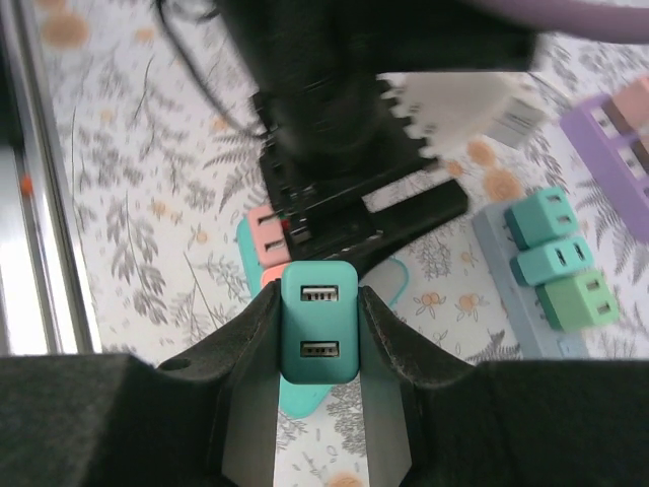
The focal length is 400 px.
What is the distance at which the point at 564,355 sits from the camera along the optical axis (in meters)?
0.323

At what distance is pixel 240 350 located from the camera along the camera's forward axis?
84 millimetres

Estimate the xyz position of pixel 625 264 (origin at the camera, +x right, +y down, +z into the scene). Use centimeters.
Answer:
(30.1, 2.3, 39.9)

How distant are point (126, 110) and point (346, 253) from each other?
0.262 m

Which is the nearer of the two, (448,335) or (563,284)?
(563,284)

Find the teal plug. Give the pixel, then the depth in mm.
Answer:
[318,350], 125 mm

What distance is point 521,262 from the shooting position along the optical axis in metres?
0.325

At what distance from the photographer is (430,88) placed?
0.218 metres

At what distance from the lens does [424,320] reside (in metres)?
0.340

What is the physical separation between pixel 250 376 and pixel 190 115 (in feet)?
1.108

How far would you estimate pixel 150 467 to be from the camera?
39 millimetres

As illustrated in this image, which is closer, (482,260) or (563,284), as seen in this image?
(563,284)

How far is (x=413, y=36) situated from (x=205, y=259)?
24.4 centimetres

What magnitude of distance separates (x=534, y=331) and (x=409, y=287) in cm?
10.7

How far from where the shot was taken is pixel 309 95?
167 mm

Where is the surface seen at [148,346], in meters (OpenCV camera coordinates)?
(-0.131, 0.077, 0.293)

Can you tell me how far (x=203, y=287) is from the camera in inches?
12.34

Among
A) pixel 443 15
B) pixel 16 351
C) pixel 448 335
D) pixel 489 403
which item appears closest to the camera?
pixel 489 403
